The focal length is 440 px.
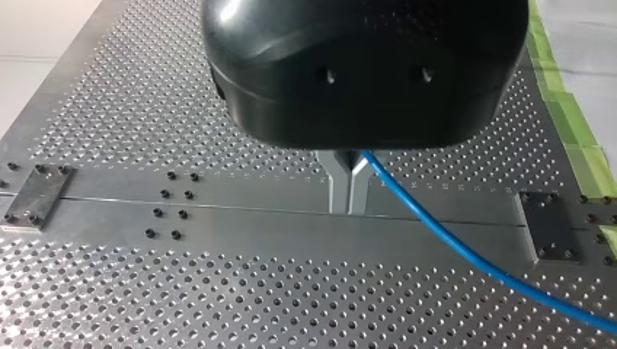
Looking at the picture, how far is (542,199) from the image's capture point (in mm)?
555

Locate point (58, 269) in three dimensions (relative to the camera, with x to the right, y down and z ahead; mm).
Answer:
(-281, 90, 490)

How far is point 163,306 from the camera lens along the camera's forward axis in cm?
46.3

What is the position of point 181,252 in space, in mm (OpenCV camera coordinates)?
(-151, 73, 505)

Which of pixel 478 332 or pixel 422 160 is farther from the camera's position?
pixel 422 160

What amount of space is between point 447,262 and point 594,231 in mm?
189

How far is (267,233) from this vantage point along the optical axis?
524mm

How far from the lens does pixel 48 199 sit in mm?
545

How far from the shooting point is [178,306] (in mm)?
464

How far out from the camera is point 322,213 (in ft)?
1.784

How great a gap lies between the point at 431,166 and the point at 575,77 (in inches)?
13.34

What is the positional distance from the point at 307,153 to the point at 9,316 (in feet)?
1.268

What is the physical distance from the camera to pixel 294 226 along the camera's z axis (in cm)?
53.0

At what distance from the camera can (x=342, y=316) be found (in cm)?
46.0

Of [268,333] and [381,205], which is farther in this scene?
[381,205]

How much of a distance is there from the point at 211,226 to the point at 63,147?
25.6 cm

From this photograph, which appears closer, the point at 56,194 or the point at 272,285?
the point at 272,285
